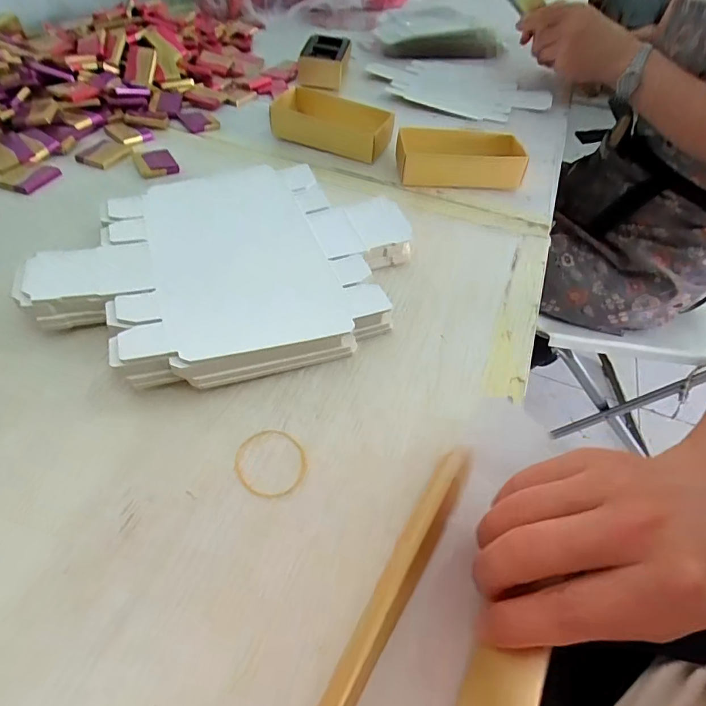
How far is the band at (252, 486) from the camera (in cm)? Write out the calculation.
Edge pixels: (233, 464), (308, 464)
Real span ≈ 3.8 cm
Span in the image = 308 − 233 = 75 px
Focal length ≈ 450 px
Distance = focal length × real span ÷ span in the image = 450 × 3.8 ÷ 75 = 22.8 cm
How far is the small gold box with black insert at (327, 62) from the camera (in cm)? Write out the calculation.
Edge pixels: (328, 35), (319, 89)
Real span ≈ 7.1 cm
Span in the image = √((328 − 319)² + (89 − 35)²) = 55 px
Distance = focal length × real span ÷ span in the image = 450 × 7.1 ÷ 55 = 58.1 cm
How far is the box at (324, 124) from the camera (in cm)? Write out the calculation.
Edge pixels: (270, 105), (390, 140)
Real span ≈ 12.8 cm
Span in the image = √((390 − 270)² + (140 − 105)²) = 125 px
Distance = focal length × real span ÷ span in the image = 450 × 12.8 ÷ 125 = 46.1 cm
